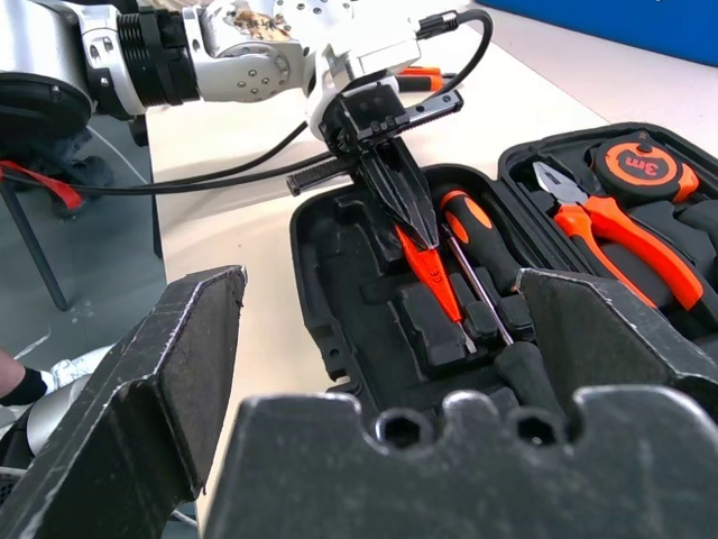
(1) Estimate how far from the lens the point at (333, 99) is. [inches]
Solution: Around 9.8 inches.
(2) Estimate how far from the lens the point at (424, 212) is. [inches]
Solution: Around 10.5 inches.
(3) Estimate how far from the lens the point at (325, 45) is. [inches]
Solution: Around 8.9 inches.
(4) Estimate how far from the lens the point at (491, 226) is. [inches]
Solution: Around 10.6 inches.
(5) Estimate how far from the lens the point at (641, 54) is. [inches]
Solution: Around 18.1 inches.
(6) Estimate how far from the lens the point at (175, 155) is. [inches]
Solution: Around 15.3 inches.
